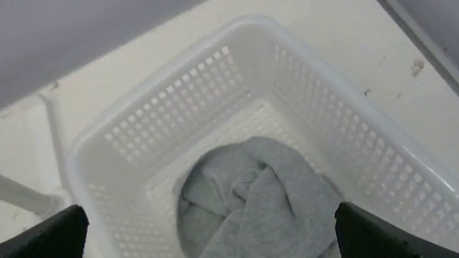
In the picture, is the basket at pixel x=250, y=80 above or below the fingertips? above
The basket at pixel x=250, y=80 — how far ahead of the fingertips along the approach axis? 299 mm
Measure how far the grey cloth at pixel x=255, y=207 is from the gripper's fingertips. 210 mm
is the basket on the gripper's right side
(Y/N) Y
